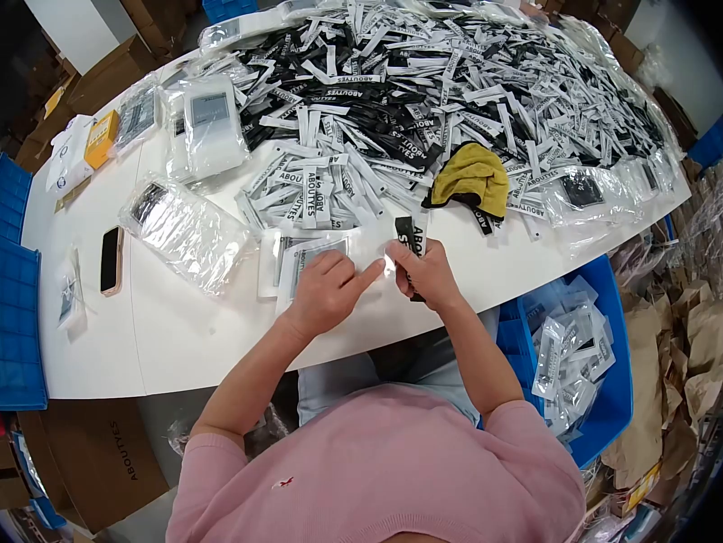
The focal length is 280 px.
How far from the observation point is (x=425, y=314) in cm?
45.4

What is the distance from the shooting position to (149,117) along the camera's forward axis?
556 millimetres

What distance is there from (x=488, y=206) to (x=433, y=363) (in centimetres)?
38.7

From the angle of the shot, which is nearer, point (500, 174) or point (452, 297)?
point (452, 297)

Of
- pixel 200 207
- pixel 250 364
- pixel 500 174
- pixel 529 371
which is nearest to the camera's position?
pixel 250 364

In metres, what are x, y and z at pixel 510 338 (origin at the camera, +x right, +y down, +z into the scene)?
(0.394, 0.174, 0.637)

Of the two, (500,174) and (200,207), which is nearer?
(200,207)

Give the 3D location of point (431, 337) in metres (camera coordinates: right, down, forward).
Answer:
(0.165, 0.154, 0.623)

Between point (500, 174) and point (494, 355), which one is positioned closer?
point (494, 355)

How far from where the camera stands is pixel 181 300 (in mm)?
448

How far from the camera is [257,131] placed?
0.533 m

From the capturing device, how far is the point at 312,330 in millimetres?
323

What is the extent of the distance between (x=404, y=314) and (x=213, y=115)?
1.872ft

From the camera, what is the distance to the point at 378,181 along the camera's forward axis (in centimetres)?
50.0

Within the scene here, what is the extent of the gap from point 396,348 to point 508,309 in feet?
0.957

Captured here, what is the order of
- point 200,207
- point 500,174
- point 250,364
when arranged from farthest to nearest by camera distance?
point 500,174
point 200,207
point 250,364

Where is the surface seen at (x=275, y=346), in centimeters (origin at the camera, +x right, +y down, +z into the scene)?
(-10.5, 9.3, 31.9)

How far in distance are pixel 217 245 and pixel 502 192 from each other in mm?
519

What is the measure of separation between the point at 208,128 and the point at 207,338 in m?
0.437

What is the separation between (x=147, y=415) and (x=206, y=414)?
151.1 centimetres

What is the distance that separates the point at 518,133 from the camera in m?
0.507

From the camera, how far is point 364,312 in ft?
1.485

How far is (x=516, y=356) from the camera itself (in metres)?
0.608
